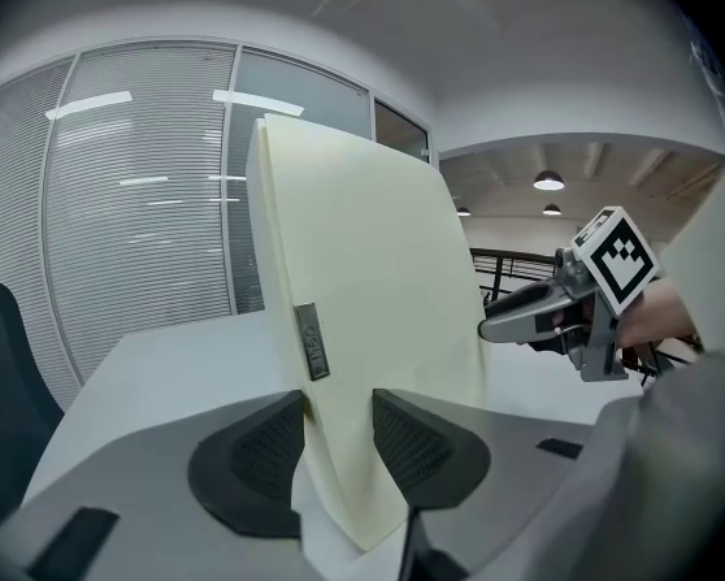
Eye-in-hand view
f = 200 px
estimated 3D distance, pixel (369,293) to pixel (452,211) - 5.8in.
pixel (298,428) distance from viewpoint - 3.4in.
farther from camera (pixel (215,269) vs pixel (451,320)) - Pixel (215,269).
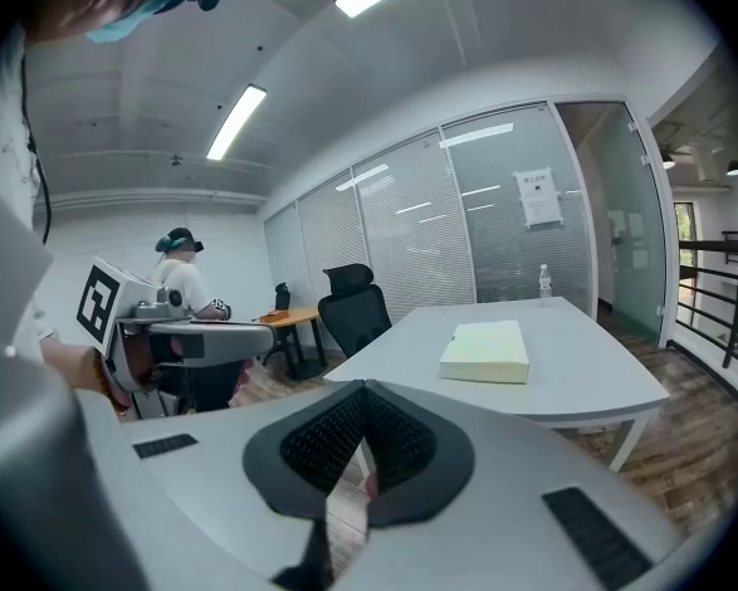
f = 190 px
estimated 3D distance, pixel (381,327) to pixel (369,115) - 93.6in.
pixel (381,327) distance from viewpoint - 46.6in.
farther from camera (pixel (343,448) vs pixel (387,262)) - Pixel (387,262).
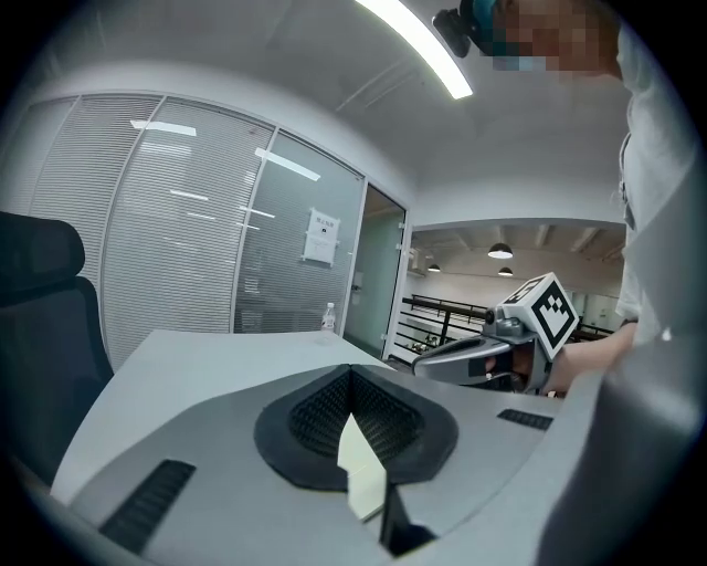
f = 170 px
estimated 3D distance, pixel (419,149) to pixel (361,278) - 97.9in.
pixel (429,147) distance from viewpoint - 86.0in.
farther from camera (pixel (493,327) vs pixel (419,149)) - Pixel (419,149).
